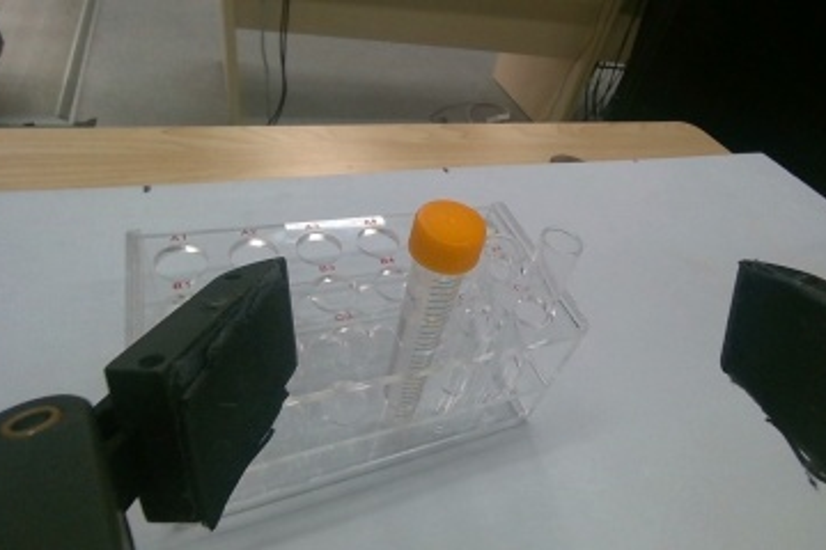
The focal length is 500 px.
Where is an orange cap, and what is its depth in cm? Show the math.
Position in the image: (448, 234)
Edges: (414, 229), (483, 246)
Size in the image = sqrt((483 - 414)^2 + (246 - 229)^2) = 71 px
Physical size: about 2.0 cm
Depth = focal length * physical size / size in the image = 500 * 2.0 / 71 = 14.1 cm
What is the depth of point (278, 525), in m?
0.185
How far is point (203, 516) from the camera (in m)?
0.065
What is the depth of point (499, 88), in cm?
226.3
